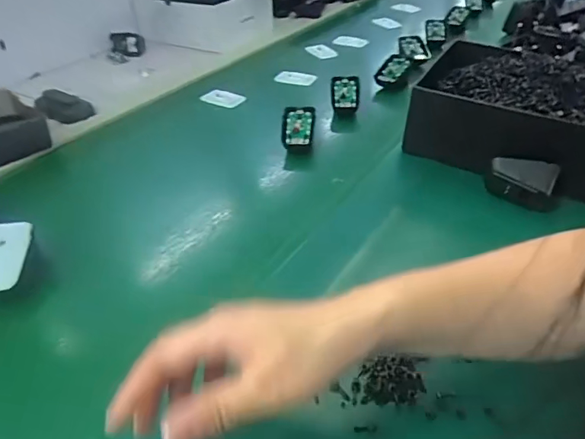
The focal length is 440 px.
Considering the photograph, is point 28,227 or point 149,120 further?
point 149,120

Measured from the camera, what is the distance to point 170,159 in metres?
0.70

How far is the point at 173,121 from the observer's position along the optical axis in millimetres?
675

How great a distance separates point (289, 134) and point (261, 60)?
0.30 meters

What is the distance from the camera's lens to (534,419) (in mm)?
295

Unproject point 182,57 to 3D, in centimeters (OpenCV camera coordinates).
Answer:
(-23.1, -33.8, 93.1)

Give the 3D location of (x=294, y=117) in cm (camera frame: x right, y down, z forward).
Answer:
(0.2, -13.5, 59.2)

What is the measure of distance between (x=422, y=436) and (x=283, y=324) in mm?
149

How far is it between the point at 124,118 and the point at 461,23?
2.431 ft

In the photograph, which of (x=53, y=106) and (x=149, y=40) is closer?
(x=53, y=106)

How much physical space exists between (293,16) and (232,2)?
0.819ft

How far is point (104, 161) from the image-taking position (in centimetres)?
64.8

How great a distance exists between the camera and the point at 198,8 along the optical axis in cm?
84.1

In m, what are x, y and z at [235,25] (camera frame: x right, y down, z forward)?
(-0.115, -0.388, 0.887)

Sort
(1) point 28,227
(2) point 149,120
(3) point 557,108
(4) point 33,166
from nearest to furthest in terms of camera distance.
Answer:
(1) point 28,227 → (3) point 557,108 → (4) point 33,166 → (2) point 149,120

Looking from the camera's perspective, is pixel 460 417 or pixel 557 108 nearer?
pixel 460 417

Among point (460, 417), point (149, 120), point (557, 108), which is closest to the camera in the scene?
point (460, 417)

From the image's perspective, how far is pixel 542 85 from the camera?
51.0 cm

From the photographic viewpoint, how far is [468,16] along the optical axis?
3.227 ft

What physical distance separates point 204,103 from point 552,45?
0.57m

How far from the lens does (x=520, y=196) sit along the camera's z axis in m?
0.47

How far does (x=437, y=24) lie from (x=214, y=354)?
87.3cm

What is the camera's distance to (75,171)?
63.0 centimetres
